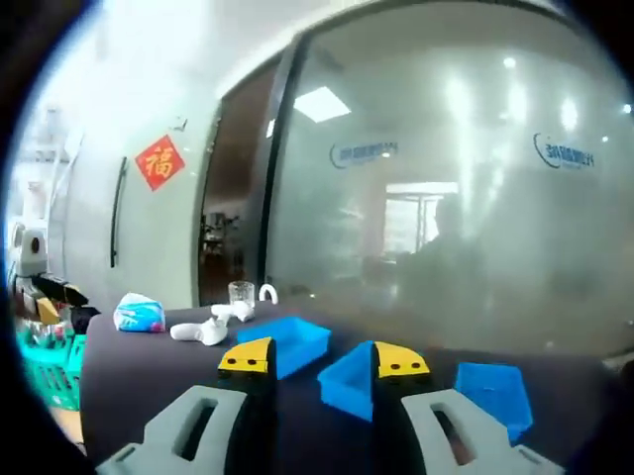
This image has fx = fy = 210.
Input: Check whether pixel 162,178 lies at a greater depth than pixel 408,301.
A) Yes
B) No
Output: A
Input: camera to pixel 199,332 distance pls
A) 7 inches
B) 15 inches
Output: B
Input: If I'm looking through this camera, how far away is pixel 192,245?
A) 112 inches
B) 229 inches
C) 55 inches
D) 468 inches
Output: C
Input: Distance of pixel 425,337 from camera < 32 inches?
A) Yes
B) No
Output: A
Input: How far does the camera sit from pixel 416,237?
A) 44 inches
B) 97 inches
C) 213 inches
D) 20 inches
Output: D
